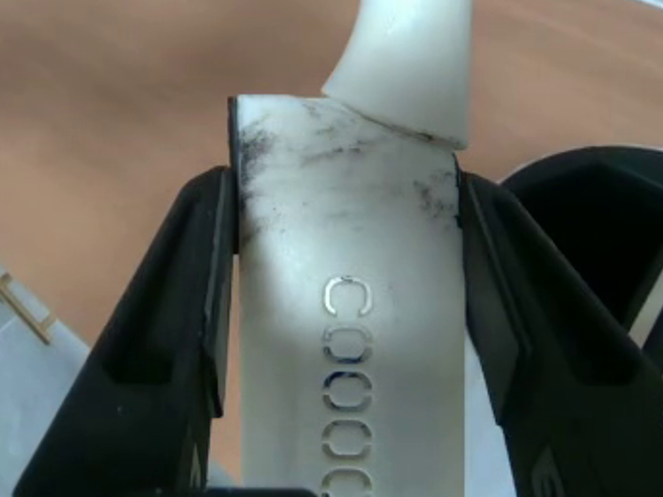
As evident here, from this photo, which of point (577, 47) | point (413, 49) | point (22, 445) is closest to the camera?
point (413, 49)

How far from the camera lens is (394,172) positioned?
0.14 meters

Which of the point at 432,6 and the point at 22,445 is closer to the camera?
the point at 432,6

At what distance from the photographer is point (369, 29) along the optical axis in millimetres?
137

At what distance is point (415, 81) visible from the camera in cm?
13.5

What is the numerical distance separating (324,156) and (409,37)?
32 mm

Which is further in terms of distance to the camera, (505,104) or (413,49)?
(505,104)

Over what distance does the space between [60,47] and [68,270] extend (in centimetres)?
31.0

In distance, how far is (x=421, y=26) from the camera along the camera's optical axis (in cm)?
13.5

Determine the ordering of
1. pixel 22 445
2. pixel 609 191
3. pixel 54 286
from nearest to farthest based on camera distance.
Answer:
pixel 609 191, pixel 54 286, pixel 22 445

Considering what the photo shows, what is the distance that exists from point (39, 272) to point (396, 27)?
440 mm

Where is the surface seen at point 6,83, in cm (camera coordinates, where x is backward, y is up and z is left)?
(-62.9, 17.3, 34.2)

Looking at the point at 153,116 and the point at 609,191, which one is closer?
the point at 609,191

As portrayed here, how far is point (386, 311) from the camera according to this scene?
12.9cm

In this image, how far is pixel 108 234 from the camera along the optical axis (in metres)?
0.51

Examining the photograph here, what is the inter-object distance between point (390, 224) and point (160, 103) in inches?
20.76

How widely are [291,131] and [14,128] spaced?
0.55 meters

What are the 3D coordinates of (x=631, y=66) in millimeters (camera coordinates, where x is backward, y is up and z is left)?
(-639, 186, -304)

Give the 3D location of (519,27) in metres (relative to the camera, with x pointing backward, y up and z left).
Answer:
(-0.661, 0.235, -0.199)

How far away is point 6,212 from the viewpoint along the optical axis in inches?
20.79

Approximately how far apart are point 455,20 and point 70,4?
0.71m

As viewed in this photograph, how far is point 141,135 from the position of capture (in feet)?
1.91

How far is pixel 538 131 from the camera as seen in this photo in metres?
0.58
